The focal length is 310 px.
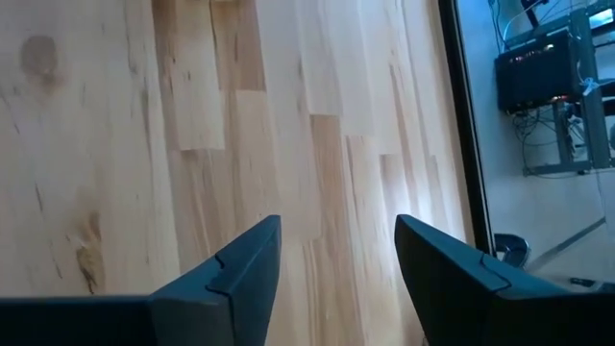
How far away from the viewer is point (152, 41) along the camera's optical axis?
22.6 centimetres

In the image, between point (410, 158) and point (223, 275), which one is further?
point (410, 158)

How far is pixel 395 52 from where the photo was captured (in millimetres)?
397

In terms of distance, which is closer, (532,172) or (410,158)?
(410,158)

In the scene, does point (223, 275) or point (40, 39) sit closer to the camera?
point (223, 275)

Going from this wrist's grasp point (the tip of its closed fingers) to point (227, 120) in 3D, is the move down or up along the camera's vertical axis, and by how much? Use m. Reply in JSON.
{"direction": "up", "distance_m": 0.062}

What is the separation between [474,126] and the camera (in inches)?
18.25

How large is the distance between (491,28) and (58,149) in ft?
10.314

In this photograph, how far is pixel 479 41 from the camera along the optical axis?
7.910 feet

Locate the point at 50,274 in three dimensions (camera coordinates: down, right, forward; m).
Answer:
(0.059, -0.153, 0.178)

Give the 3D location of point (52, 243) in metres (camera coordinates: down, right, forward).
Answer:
(0.041, -0.153, 0.181)

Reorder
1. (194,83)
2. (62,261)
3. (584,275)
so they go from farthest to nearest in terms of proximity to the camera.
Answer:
(584,275), (194,83), (62,261)

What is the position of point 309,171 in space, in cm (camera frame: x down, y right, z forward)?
(-0.2, -0.3, 29.7)

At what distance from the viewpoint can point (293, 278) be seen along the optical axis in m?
0.274

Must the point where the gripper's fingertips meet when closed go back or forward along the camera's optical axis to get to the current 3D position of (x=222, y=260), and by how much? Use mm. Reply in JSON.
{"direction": "back", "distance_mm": 38}

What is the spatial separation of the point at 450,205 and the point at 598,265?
438.2 centimetres

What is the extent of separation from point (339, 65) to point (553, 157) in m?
3.165

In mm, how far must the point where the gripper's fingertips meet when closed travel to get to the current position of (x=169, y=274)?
162

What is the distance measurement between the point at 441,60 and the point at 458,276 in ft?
1.528

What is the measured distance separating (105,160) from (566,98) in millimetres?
2873

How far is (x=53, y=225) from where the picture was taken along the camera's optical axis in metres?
0.182

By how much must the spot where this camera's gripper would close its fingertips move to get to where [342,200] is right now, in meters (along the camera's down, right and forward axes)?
(0.009, 0.020, 0.208)

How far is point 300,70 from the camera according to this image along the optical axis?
0.304 metres

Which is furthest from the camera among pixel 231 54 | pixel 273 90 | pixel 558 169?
pixel 558 169

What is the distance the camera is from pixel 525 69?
93.57 inches

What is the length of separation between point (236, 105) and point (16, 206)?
15.5 cm

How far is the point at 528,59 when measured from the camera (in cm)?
236.7
